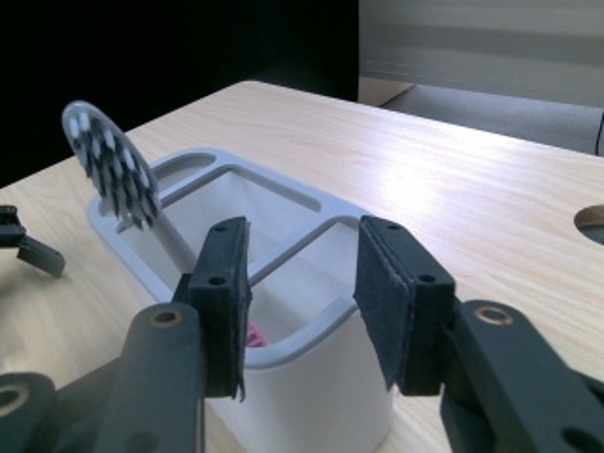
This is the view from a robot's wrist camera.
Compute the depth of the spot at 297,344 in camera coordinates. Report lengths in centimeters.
The spot at 297,344 sits about 11.7 centimeters away.
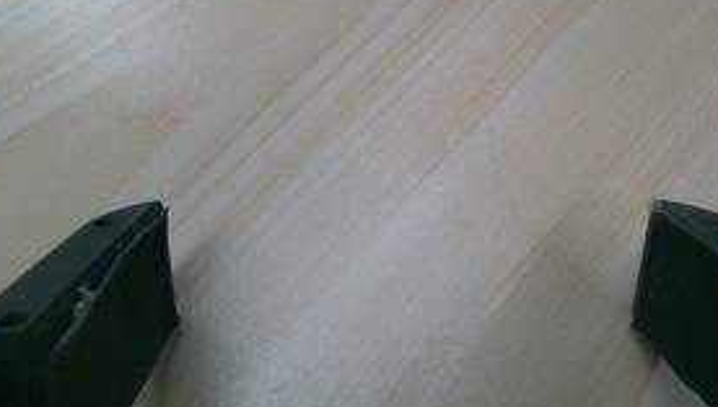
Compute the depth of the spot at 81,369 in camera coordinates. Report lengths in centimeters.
The spot at 81,369 sits about 7.1 centimeters away.
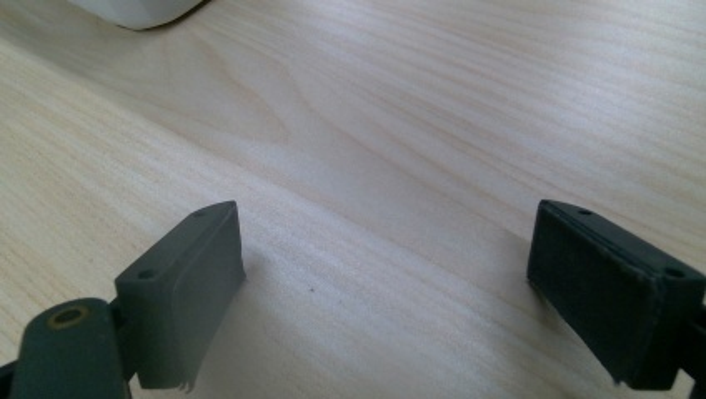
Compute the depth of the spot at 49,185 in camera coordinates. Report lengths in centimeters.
The spot at 49,185 sits about 11.8 centimeters away.
